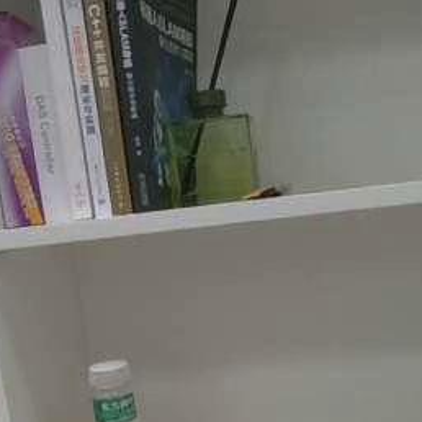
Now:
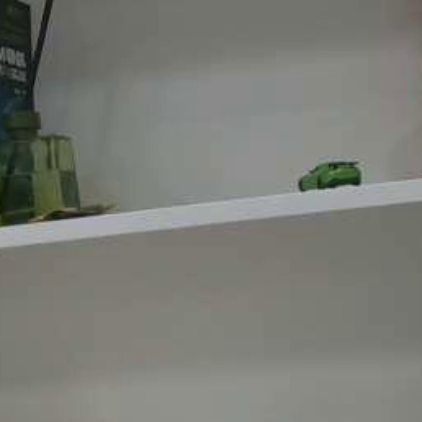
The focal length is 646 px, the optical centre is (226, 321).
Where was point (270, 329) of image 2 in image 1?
out of view
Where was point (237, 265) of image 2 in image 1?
[401, 249]
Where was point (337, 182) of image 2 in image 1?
out of view
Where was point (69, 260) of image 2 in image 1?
[226, 245]
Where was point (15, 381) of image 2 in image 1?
[165, 368]
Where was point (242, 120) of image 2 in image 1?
[412, 101]
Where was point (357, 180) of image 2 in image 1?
out of view
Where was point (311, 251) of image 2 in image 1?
out of view
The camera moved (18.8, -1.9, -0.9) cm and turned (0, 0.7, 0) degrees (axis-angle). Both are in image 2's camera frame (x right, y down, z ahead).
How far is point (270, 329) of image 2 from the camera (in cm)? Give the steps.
Same point in image 1: out of view, so can't triangulate
Estimated depth ~ 80.7 cm
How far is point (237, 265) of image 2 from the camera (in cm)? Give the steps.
Same point in image 1: (401, 249)
Lens distortion: small
With the camera's turn undone = (401, 249) rotated by (0, -0.7, 0) degrees = (393, 249)
Disparity in x = 393 - 237 = 156 px
Pixels from centre = 393 - 226 = 167 px
Depth = (focal length * move right - pixels from centre * move ahead) / disparity = (646 * 18.8 - 167 * (-0.9)) / 156 = (12144.8 - (-150.3)) / 156 = 12295.1 / 156 = 78.8 cm
